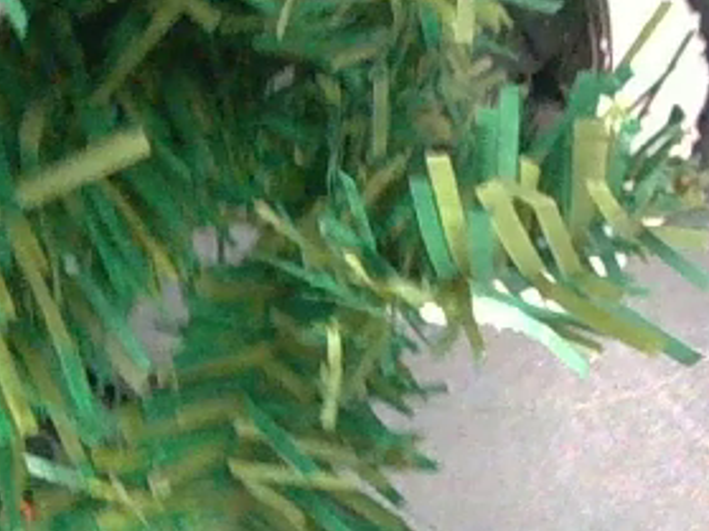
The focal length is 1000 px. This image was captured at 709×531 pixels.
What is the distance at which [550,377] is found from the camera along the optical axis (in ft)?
0.900

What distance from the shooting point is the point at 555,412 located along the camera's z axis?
275 millimetres

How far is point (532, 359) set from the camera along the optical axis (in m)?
0.278

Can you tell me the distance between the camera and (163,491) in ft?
0.443

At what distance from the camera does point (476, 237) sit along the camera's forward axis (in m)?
0.133

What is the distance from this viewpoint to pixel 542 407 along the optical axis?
10.94 inches

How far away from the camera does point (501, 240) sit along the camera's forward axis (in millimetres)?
134

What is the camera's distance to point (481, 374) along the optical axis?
11.40 inches
